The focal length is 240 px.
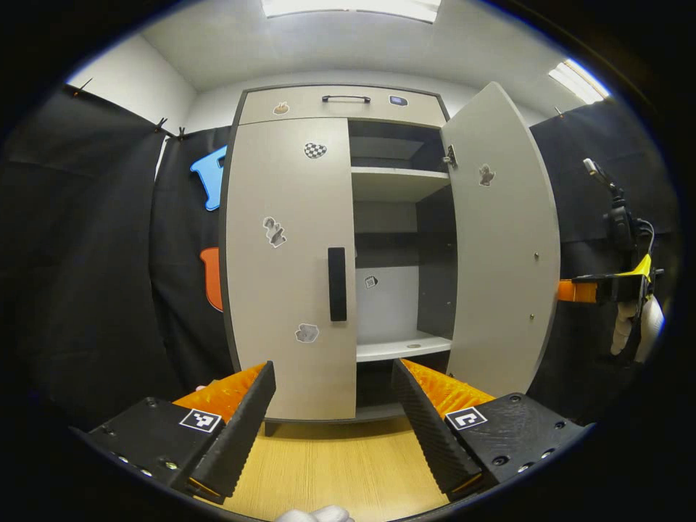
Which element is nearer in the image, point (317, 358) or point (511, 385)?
point (511, 385)

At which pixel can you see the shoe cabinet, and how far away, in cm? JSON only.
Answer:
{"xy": [341, 104], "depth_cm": 41.9}

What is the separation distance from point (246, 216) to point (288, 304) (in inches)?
8.01

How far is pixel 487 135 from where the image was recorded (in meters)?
0.285

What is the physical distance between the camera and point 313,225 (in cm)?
41.7

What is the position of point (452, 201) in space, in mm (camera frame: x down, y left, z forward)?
(-154, -240, 482)

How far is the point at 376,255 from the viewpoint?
0.719 m

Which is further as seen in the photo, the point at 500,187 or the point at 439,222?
the point at 439,222

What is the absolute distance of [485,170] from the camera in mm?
322

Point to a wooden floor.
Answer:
(341, 471)

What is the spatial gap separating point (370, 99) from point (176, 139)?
3.175ft

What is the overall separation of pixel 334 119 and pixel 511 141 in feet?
1.176

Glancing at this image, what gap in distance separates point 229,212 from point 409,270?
560mm

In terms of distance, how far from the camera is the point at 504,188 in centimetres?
28.6

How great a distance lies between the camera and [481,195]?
1.146ft

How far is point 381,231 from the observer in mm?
717

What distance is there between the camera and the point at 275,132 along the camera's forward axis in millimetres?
403

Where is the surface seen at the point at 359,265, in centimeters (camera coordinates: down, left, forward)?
(1.7, -3.7, 71.4)

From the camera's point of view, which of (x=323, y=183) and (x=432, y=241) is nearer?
(x=323, y=183)
